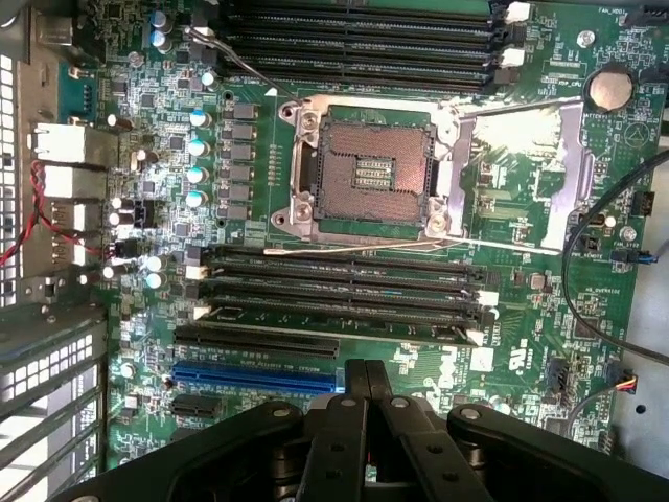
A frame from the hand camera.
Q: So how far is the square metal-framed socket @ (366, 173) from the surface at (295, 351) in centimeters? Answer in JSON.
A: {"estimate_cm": 10.2}
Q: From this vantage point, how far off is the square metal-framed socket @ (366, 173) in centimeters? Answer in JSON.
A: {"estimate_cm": 21.4}
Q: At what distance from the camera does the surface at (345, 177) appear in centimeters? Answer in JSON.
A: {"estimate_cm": 21.4}
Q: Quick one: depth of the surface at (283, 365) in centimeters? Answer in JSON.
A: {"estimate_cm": 23.1}
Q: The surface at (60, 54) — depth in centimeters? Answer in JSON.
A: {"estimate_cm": 20.4}
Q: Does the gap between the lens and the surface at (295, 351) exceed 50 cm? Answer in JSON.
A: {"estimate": false}
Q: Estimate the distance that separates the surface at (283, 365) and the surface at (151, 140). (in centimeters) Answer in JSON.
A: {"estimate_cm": 14.2}
